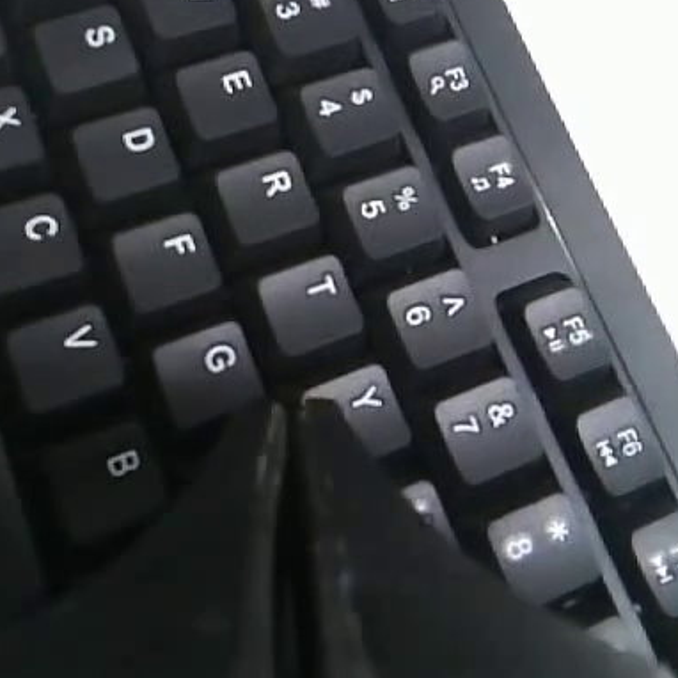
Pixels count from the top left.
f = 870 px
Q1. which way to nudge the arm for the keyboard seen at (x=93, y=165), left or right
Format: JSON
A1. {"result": "left"}

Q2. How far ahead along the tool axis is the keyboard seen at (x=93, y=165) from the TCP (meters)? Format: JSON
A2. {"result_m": 0.033}

